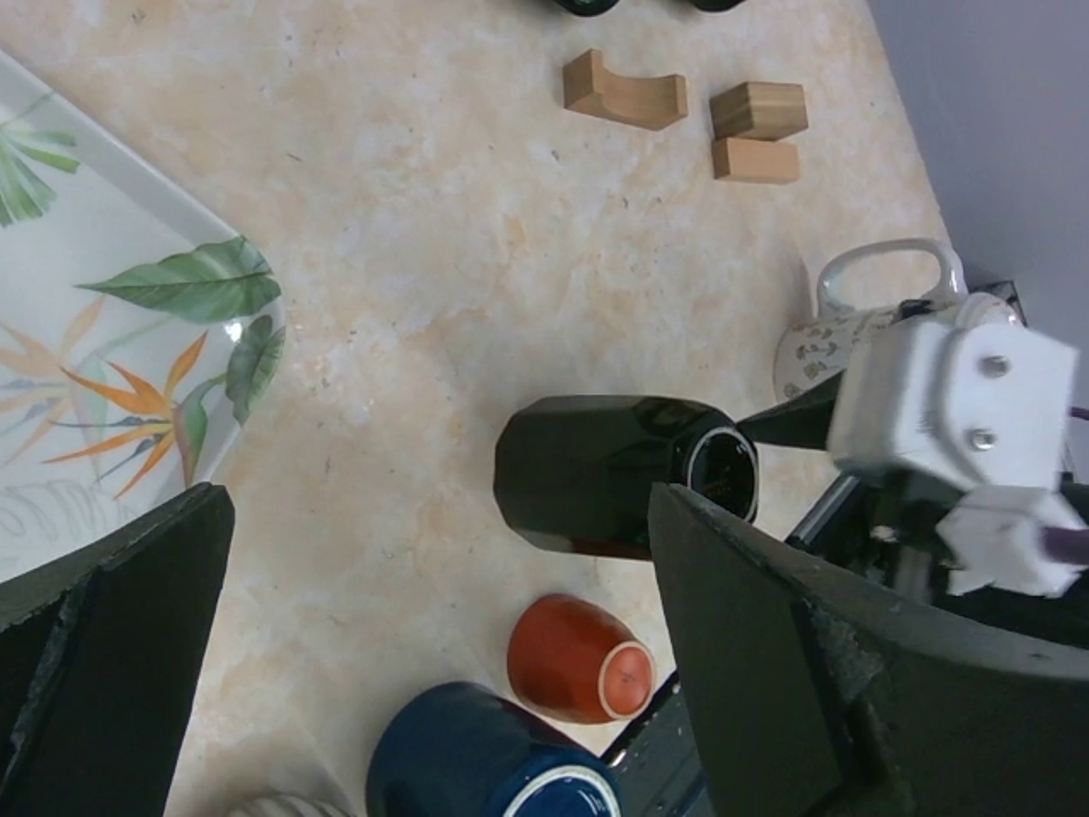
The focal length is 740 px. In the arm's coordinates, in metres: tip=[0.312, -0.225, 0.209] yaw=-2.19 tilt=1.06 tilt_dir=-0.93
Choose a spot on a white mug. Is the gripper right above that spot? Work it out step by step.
White mug: at (814, 349)
Going straight down, the gripper lands at: (223, 498)
Offset right in the picture ~ 0.376 m
Offset up in the picture ~ 0.096 m
Picture right, in the arm's axes = (cos(yaw), sin(yaw)) = (cos(-2.19), sin(-2.19)) = (-0.580, -0.814)
Picture up, in the arm's axes = (-sin(yaw), cos(yaw)) = (0.814, -0.580)
Move = offset right * picture right + offset up * picture up = 0.376 * (-0.580, -0.814) + 0.096 * (0.814, -0.580) = (-0.140, -0.362) m
New position = tip + move = (0.312, -0.225) + (-0.140, -0.362) = (0.172, -0.587) m
Distance to move = sqrt((-0.140)**2 + (-0.362)**2) = 0.388 m
Lined up (within 0.02 m)? 0.388 >= 0.02, so no
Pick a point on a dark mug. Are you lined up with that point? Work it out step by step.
Dark mug: at (472, 758)
Going straight down, the gripper lands at: (223, 498)
Offset right in the picture ~ 0.096 m
Offset up in the picture ~ -0.109 m
Picture right, in the arm's axes = (cos(yaw), sin(yaw)) = (cos(-2.19), sin(-2.19)) = (-0.580, -0.814)
Picture up, in the arm's axes = (-sin(yaw), cos(yaw)) = (0.814, -0.580)
Move = offset right * picture right + offset up * picture up = 0.096 * (-0.580, -0.814) + (-0.109) * (0.814, -0.580) = (-0.144, -0.015) m
New position = tip + move = (0.312, -0.225) + (-0.144, -0.015) = (0.168, -0.240) m
Distance to move = sqrt((-0.144)**2 + (-0.015)**2) = 0.145 m
Lined up (within 0.02 m)? 0.145 >= 0.02, so no
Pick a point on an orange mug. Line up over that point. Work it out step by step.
Orange mug: at (577, 662)
Going straight down, the gripper lands at: (223, 498)
Offset right in the picture ~ 0.165 m
Offset up in the picture ~ -0.080 m
Picture right, in the arm's axes = (cos(yaw), sin(yaw)) = (cos(-2.19), sin(-2.19)) = (-0.580, -0.814)
Picture up, in the arm's axes = (-sin(yaw), cos(yaw)) = (0.814, -0.580)
Move = offset right * picture right + offset up * picture up = 0.165 * (-0.580, -0.814) + (-0.080) * (0.814, -0.580) = (-0.161, -0.088) m
New position = tip + move = (0.312, -0.225) + (-0.161, -0.088) = (0.151, -0.313) m
Distance to move = sqrt((-0.161)**2 + (-0.088)**2) = 0.183 m
Lined up already (within 0.02 m)? 0.183 >= 0.02, so no
